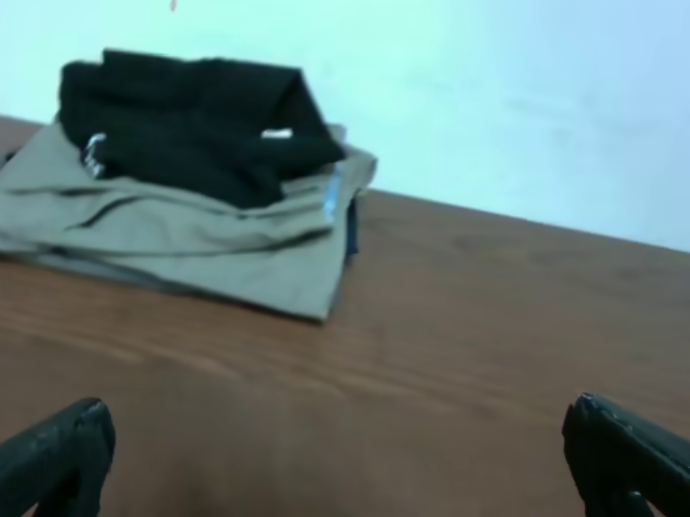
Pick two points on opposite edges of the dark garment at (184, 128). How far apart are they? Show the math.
Physical span ≈ 23.6 cm
Edges: (60, 113), (339, 147)
Span in the image = √((339 - 60)² + (147 - 113)²) = 281 px
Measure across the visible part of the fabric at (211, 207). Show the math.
Physical span ≈ 25.8 cm
Edges: (6, 165), (347, 235)
Span in the image = √((347 - 6)² + (235 - 165)²) = 348 px
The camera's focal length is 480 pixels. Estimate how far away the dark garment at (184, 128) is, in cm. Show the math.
Depth = focal length · physical span / span in the image = 480 · 23.6 / 281 = 40.3 cm
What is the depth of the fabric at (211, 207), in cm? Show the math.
Depth = focal length · physical span / span in the image = 480 · 25.8 / 348 = 35.6 cm
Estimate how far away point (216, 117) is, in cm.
44.9
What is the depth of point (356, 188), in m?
0.437
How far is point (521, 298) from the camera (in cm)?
47.0
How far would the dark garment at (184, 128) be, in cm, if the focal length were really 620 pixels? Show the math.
Depth = focal length · physical span / span in the image = 620 · 23.6 / 281 = 52.1 cm
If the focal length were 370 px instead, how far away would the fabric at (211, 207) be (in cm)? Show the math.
Depth = focal length · physical span / span in the image = 370 · 25.8 / 348 = 27.4 cm
